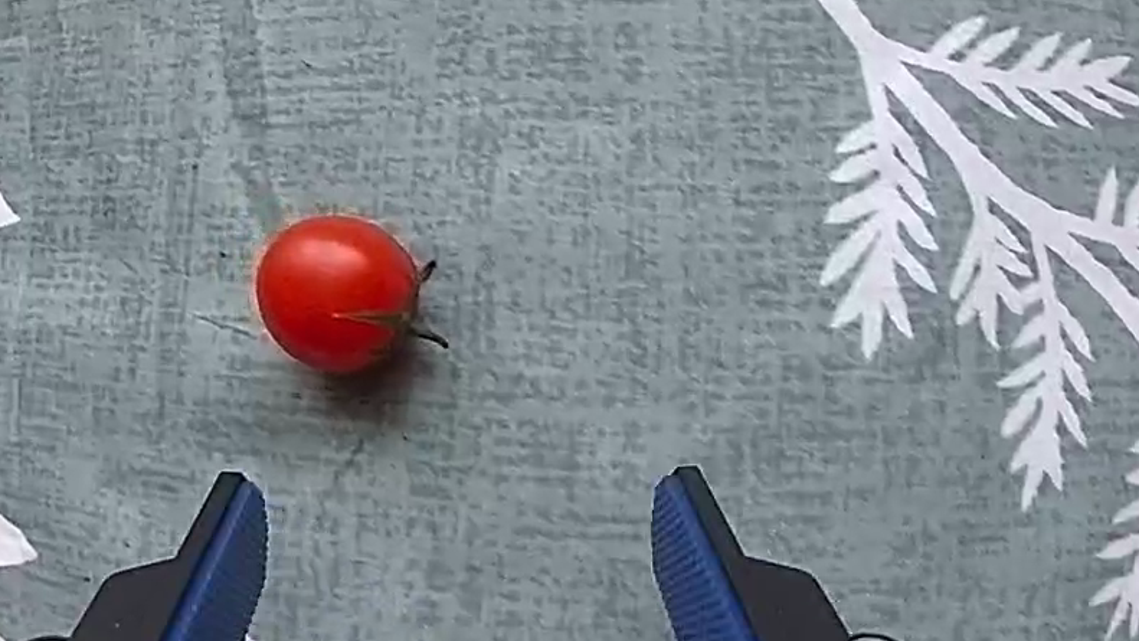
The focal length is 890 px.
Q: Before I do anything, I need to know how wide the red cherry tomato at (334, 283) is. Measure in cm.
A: 2.9 centimetres.
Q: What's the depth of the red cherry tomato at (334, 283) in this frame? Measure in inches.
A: 5.8 inches.
